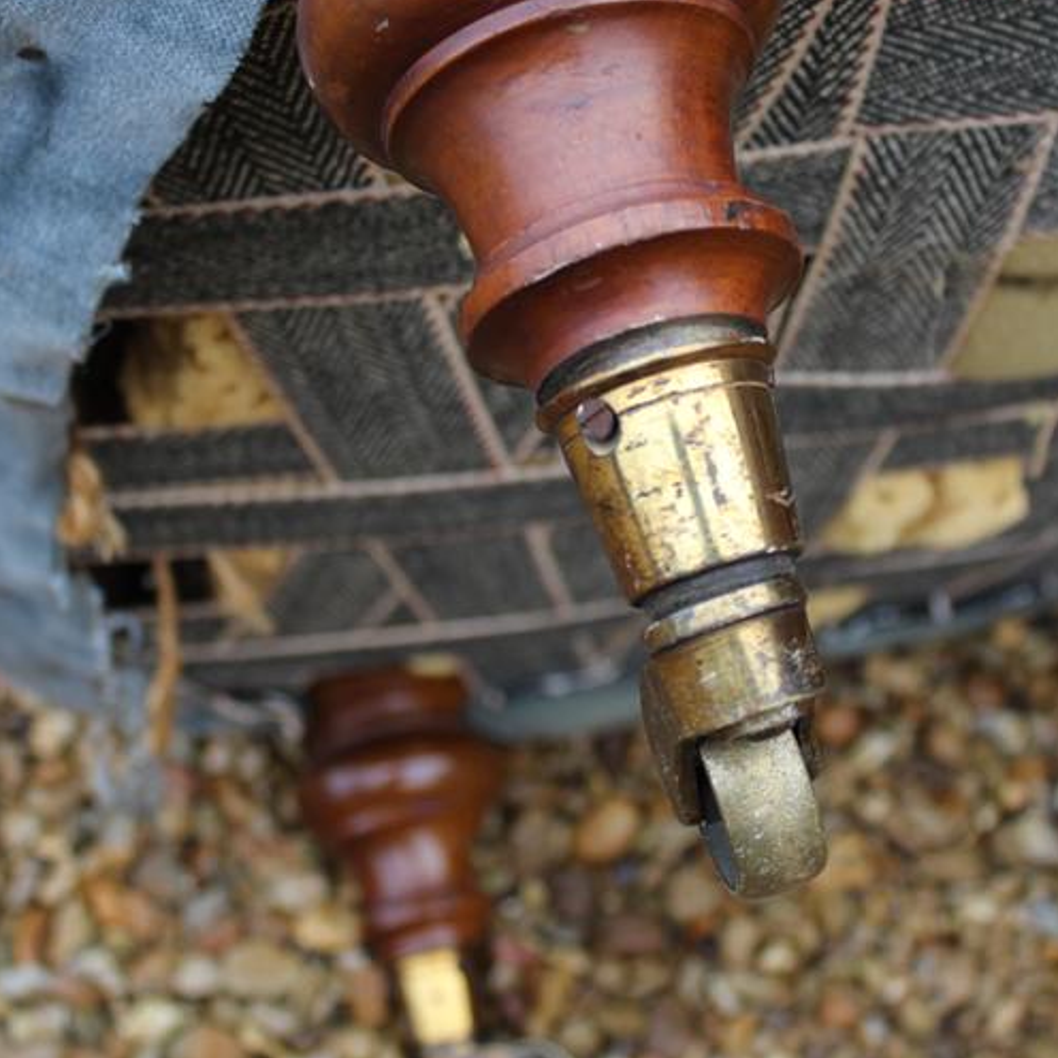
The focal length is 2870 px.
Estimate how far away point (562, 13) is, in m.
0.291
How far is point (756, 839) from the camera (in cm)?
29.2
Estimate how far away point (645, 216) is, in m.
0.287
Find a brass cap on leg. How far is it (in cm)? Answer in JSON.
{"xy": [707, 581], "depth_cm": 29.1}
